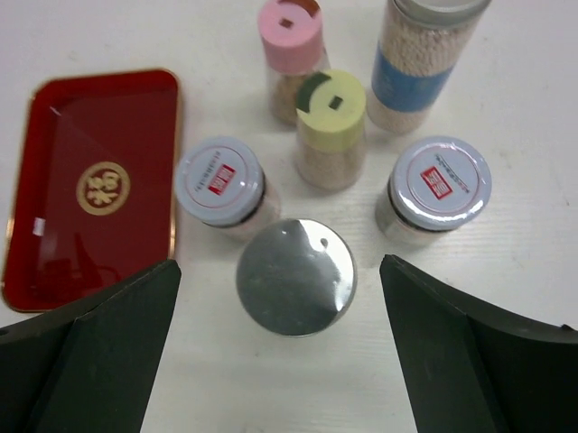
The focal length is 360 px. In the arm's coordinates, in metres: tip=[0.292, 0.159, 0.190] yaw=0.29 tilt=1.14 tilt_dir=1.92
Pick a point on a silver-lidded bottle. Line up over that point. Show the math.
Silver-lidded bottle: pixel (295, 276)
Where the gripper would land: (285, 271)
Gap right in the image ≈ 0.005 m
Gap up in the image ≈ -0.003 m
Image right, in the arm's axes = (cos(yaw), sin(yaw)) = (cos(0.29), sin(0.29)) = (0.958, 0.286)
Image up, in the arm's axes = (-sin(yaw), cos(yaw)) = (-0.286, 0.958)
Move = gap right × image right + gap up × image up = 0.005 × (0.958, 0.286) + (-0.003) × (-0.286, 0.958) = (0.006, -0.001) m
Goal = tip + move = (0.292, 0.159) + (0.006, -0.001) = (0.298, 0.158) m
Length of the move = √(0.006² + (-0.001)²) = 0.006 m
Lined up to begin with (within 0.02 m)? 0.006 < 0.02, so yes
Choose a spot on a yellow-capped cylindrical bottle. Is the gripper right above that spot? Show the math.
Yellow-capped cylindrical bottle: pixel (330, 104)
Where the gripper would land: (285, 271)
Gap right in the image ≈ 0.026 m
Gap up in the image ≈ 0.113 m
Image right, in the arm's axes = (cos(yaw), sin(yaw)) = (cos(0.29), sin(0.29)) = (0.958, 0.286)
Image up, in the arm's axes = (-sin(yaw), cos(yaw)) = (-0.286, 0.958)
Move = gap right × image right + gap up × image up = 0.026 × (0.958, 0.286) + 0.113 × (-0.286, 0.958) = (-0.007, 0.116) m
Goal = tip + move = (0.292, 0.159) + (-0.007, 0.116) = (0.285, 0.275) m
Length of the move = √((-0.007)² + 0.116²) = 0.116 m
Lined up (within 0.02 m)? 0.116 ≥ 0.02, so no
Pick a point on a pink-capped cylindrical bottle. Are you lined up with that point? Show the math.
Pink-capped cylindrical bottle: pixel (290, 36)
Where the gripper would land: (285, 271)
Gap right in the image ≈ 0.000 m
Gap up in the image ≈ 0.167 m
Image right, in the arm's axes = (cos(yaw), sin(yaw)) = (cos(0.29), sin(0.29)) = (0.958, 0.286)
Image up, in the arm's axes = (-sin(yaw), cos(yaw)) = (-0.286, 0.958)
Move = gap right × image right + gap up × image up = 0.000 × (0.958, 0.286) + 0.167 × (-0.286, 0.958) = (-0.048, 0.160) m
Goal = tip + move = (0.292, 0.159) + (-0.048, 0.160) = (0.244, 0.319) m
Length of the move = √((-0.048)² + 0.160²) = 0.167 m
Lined up (within 0.02 m)? 0.167 ≥ 0.02, so no
